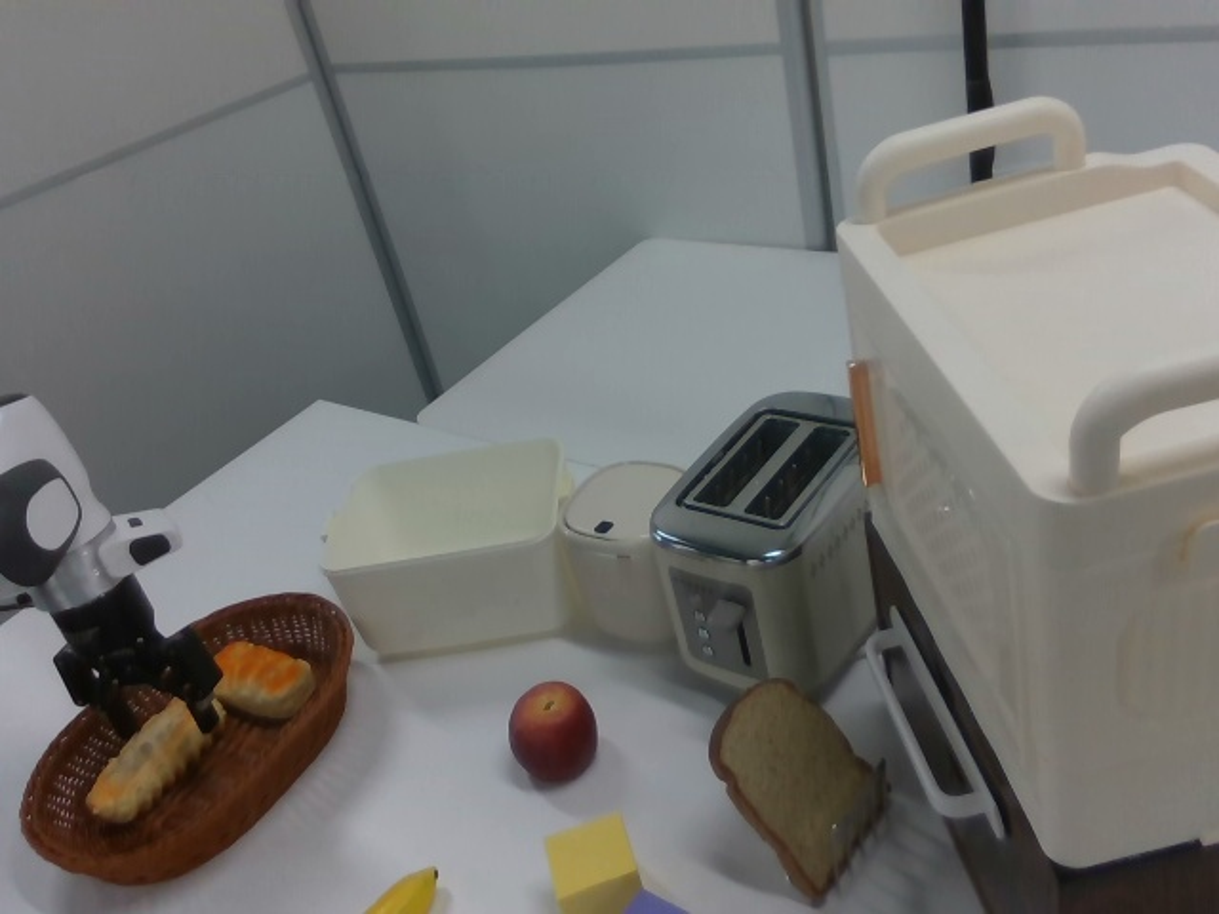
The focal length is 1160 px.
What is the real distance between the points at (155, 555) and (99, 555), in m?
0.047
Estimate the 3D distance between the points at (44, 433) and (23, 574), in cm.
13.1
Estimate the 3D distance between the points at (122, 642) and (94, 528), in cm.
10.7
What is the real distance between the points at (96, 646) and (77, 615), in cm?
3.3
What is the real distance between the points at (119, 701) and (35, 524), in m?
0.283
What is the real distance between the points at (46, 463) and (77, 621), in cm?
15.0
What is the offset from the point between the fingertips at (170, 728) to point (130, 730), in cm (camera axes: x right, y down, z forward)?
-4.2, 0.4, 1.1
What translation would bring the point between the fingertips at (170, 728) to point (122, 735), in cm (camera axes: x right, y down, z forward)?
-4.6, 0.8, 0.3
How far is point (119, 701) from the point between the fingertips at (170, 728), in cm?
5.5
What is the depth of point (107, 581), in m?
0.985
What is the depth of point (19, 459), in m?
0.906
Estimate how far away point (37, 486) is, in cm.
88.7
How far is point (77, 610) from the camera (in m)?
0.998
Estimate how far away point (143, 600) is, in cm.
103.1
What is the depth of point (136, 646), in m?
1.026
